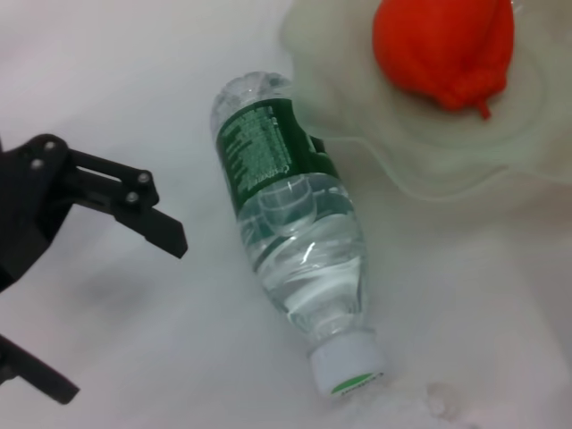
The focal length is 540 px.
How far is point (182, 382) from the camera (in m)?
0.28
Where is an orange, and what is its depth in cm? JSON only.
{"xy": [442, 44], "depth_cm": 29.0}
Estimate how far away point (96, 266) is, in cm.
32.3
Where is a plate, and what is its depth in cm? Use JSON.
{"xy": [430, 162], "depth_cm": 30.6}
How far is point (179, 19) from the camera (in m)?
0.42
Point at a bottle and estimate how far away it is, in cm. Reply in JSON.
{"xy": [296, 241], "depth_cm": 24.0}
